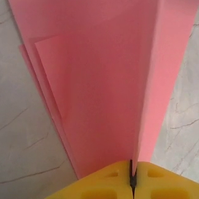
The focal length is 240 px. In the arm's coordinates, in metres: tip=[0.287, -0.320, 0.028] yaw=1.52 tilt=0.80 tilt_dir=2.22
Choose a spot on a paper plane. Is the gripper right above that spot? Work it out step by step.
Paper plane: pixel (99, 46)
Where the gripper would land: (119, 169)
Error right in the picture ≈ -0.011 m
Error up in the picture ≈ 0.050 m
Picture right, in the arm's axes = (cos(yaw), sin(yaw)) = (cos(1.52), sin(1.52)) = (0.051, 0.999)
Picture up, in the arm's axes = (-sin(yaw), cos(yaw)) = (-0.999, 0.051)
Move = error right × picture right + error up × picture up = -0.011 × (0.051, 0.999) + 0.050 × (-0.999, 0.051) = (-0.051, -0.008) m
New position = tip + move = (0.287, -0.320) + (-0.051, -0.008) = (0.236, -0.328) m
Length of the move = √((-0.051)² + (-0.008)²) = 0.052 m
Lined up (within 0.02 m)? 0.052 ≥ 0.02, so no
